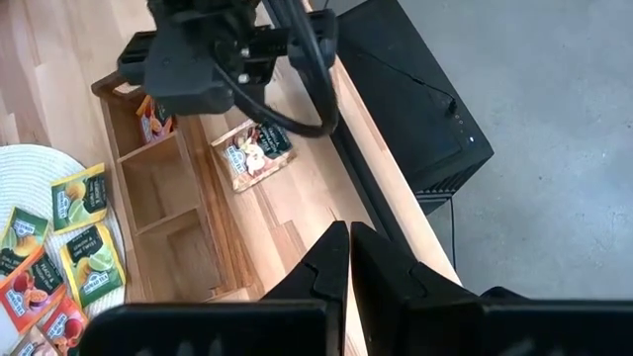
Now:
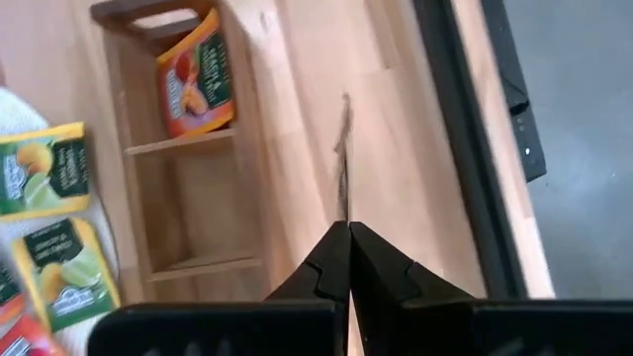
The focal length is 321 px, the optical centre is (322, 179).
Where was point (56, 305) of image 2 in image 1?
[85, 286]
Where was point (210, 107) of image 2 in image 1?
[162, 125]
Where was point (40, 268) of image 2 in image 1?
[75, 263]
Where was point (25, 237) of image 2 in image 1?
[67, 243]
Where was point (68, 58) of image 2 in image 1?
[90, 129]
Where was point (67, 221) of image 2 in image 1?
[93, 227]
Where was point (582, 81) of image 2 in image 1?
[544, 79]
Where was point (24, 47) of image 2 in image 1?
[65, 130]
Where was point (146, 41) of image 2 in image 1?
[125, 100]
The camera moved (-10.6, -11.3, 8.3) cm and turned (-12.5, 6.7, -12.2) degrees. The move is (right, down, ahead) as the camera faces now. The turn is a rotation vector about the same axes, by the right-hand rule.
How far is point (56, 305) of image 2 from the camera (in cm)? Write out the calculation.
Same point in image 1: (85, 286)
Lens distortion: small
With the camera's turn undone = (85, 286) rotated by (12.5, -6.7, 12.2) degrees = (19, 161)
Shift in y = 161 - 305 = -144 px
Pixels from centre = 161 - 179 = -18 px
Depth = (focal length × move down - pixels from centre × move ahead) / shift = (321 × (-11.3) - (-18) × 8.3) / (-144) = (-3627.3 - (-149.4)) / (-144) = -3477.9 / (-144) = 24.2 cm
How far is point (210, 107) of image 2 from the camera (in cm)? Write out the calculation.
Same point in image 1: (162, 125)
Lens distortion: small
With the camera's turn undone = (162, 125) rotated by (12.5, -6.7, 12.2) degrees = (123, -1)
Shift in y = -1 - 107 = -108 px
Pixels from centre = -1 - 179 = -180 px
Depth = (focal length × move down - pixels from centre × move ahead) / shift = (321 × (-11.3) - (-180) × 8.3) / (-108) = (-3627.3 - (-1494)) / (-108) = -2133.3 / (-108) = 19.8 cm
